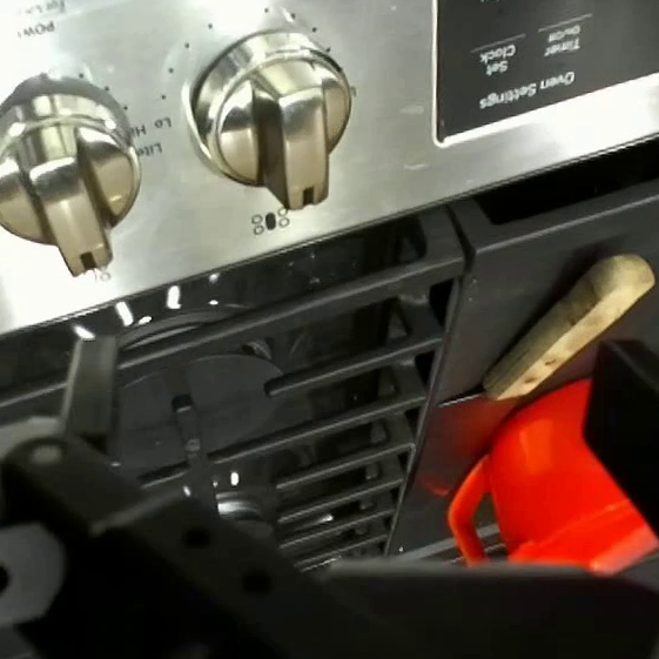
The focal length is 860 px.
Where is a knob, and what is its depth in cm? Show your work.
Pixel: (275, 93)
Edge pixels: (241, 181), (314, 43)
Span in pixels = √((314 − 241)² + (181 − 43)²) = 156 px
Physical span ≈ 5.0 cm
Depth = focal length × physical span ÷ span in pixels = 860 × 5.0 ÷ 156 = 27.6 cm
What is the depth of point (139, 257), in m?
0.33
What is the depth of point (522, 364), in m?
0.44
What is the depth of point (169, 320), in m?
0.35
